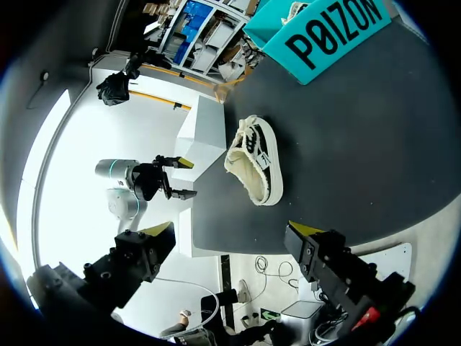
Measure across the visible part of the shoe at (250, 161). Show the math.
True span ≈ 13.4 cm
Opposite edges: (224, 166), (278, 157)
Span in pixels = √((278 − 224)² + (166 − 157)²) = 55 px
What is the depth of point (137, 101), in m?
1.643
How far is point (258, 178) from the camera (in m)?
0.353
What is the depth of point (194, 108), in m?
0.747
